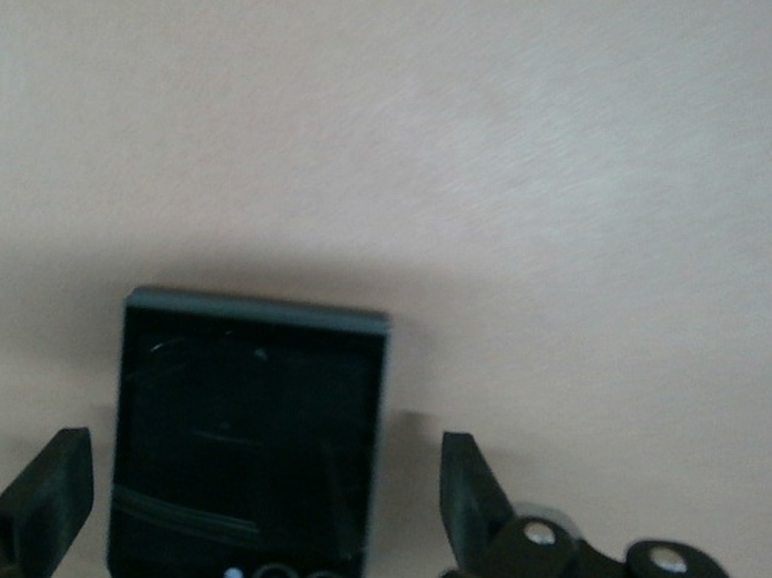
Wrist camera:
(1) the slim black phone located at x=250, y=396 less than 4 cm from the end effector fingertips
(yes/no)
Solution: yes
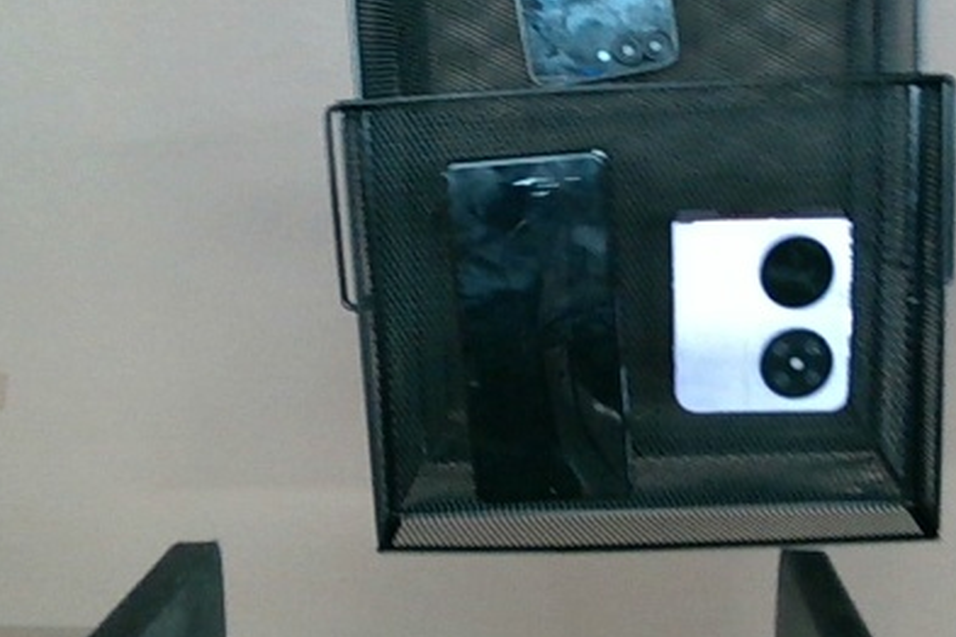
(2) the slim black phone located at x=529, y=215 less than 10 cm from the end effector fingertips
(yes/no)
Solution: no
